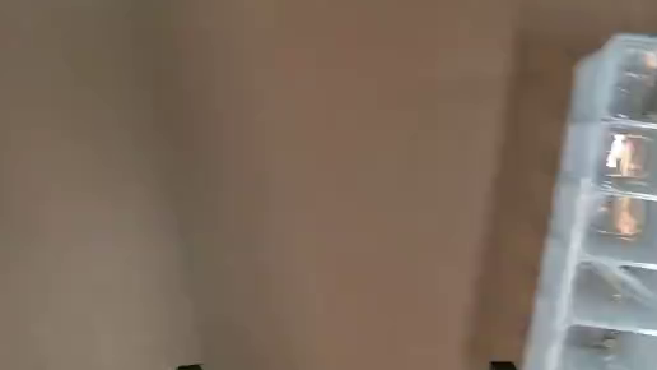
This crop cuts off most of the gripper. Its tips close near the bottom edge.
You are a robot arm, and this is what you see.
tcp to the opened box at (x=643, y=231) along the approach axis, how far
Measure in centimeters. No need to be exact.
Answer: I'd say 30 centimeters.
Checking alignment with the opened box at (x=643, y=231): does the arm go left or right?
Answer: Should be right.
